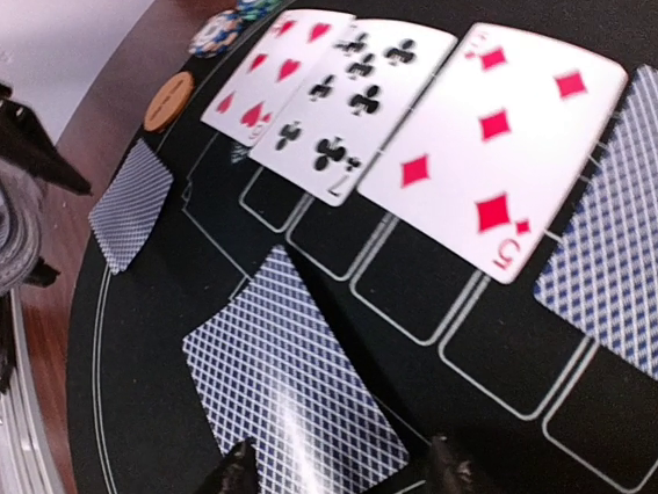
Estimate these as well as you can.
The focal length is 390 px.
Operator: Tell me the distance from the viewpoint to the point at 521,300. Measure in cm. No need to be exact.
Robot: 10 cm
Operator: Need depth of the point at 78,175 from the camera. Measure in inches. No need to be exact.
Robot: 6 in
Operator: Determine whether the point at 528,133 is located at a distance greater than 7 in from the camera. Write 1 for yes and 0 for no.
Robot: 0
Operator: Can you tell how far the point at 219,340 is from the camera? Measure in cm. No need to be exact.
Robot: 14 cm
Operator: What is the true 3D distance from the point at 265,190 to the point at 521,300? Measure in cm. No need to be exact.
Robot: 11 cm
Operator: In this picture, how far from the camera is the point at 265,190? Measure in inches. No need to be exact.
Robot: 6 in
